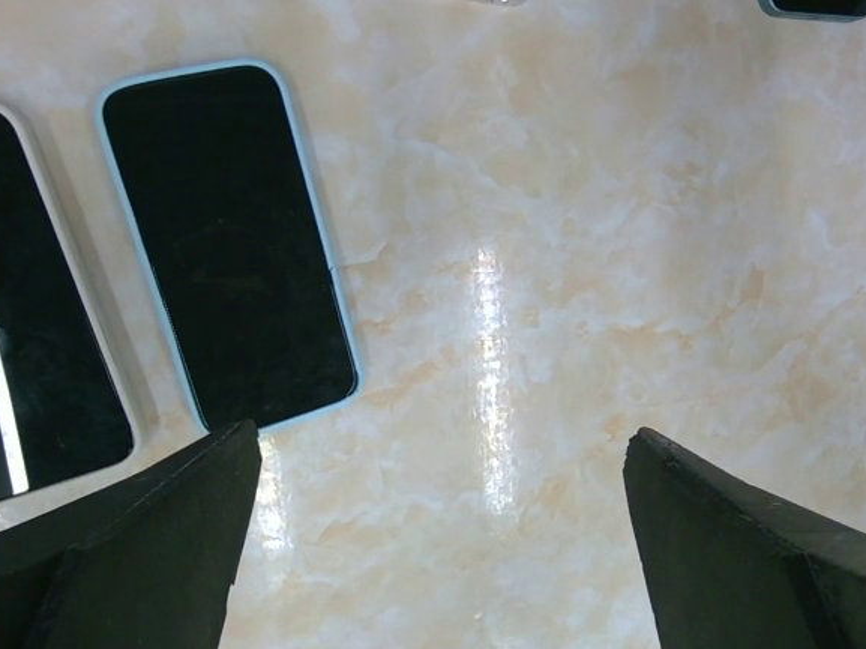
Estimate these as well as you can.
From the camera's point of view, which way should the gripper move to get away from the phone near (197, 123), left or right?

right

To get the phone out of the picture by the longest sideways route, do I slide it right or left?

right

